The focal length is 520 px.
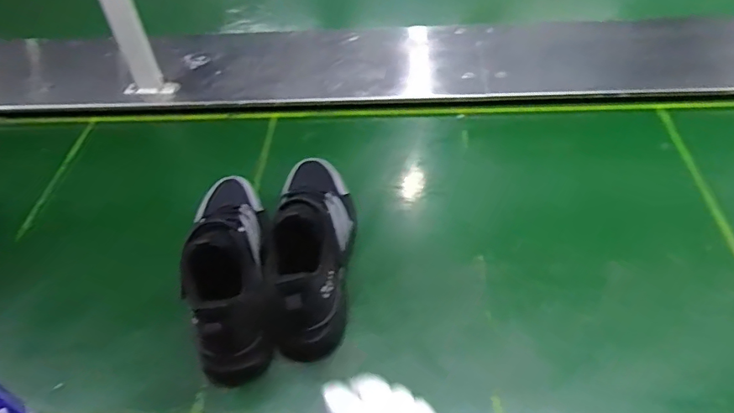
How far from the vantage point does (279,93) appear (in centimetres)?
96.3

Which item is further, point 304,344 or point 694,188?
point 694,188

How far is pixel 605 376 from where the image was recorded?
58.0 centimetres

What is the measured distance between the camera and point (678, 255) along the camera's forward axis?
688mm

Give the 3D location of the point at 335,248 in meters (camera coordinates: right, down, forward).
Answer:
(-0.037, 0.049, 0.605)

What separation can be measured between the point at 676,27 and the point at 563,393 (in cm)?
86.7

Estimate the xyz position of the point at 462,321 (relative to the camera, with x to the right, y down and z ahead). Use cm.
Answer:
(11.4, 13.7, 62.1)

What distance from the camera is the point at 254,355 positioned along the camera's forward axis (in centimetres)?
58.7

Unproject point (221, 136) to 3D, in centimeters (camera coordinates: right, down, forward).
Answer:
(-25.5, -12.3, 90.8)

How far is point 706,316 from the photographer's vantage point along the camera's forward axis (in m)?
0.62

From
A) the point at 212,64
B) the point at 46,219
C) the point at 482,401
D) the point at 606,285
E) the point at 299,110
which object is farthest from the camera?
the point at 212,64

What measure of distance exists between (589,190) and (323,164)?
39.9cm

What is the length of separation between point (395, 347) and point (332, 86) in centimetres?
54.6

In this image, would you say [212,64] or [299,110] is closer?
[299,110]

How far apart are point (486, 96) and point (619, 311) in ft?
1.45

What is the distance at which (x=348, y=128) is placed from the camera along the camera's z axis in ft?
3.00

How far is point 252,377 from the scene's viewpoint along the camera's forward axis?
59.3 centimetres

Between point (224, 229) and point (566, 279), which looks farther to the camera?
point (566, 279)

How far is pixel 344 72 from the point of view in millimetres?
1009

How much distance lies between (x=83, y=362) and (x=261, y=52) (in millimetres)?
647

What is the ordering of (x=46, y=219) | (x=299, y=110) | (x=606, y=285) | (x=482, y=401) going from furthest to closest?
(x=299, y=110) > (x=46, y=219) > (x=606, y=285) > (x=482, y=401)

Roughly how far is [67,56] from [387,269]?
0.83 metres

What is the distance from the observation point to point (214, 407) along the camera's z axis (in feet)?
1.89
